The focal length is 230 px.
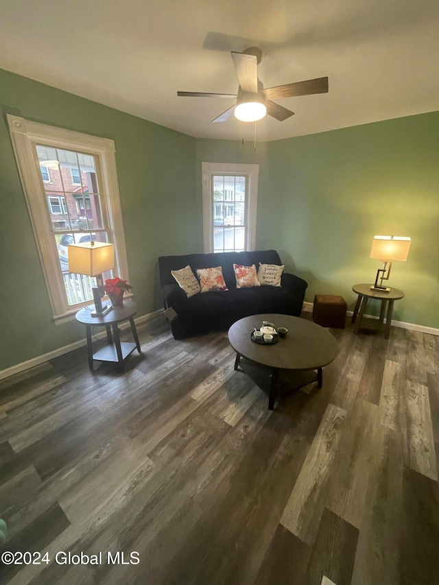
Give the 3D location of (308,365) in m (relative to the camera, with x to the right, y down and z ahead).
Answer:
(0.67, 0.55, 1.74)

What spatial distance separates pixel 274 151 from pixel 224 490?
13.9 feet

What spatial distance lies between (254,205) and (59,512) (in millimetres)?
4123

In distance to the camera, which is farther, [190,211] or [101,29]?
[190,211]

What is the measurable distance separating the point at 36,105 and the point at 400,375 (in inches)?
169

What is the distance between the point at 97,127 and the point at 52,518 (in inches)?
132

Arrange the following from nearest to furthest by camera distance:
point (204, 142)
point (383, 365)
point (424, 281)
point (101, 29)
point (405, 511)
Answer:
point (405, 511) → point (101, 29) → point (383, 365) → point (424, 281) → point (204, 142)

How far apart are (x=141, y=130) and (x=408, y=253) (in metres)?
3.75

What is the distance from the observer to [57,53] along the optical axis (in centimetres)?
171

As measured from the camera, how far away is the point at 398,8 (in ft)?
4.35

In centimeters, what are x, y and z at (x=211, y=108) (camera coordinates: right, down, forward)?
(-9, -209, 261)

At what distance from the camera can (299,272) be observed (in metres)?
3.95

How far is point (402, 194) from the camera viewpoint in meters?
2.91

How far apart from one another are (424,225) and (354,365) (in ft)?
6.58

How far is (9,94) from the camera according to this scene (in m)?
1.95

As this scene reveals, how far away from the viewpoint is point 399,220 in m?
2.98

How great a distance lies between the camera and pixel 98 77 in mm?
2025

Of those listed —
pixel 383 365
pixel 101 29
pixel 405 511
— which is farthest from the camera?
pixel 383 365

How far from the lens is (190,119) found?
2.92 metres

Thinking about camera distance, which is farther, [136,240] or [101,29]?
[136,240]

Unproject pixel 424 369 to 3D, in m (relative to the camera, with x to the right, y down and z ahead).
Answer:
(2.11, 0.79, 2.36)

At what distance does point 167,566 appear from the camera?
3.47 feet

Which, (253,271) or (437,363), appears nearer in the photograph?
(437,363)
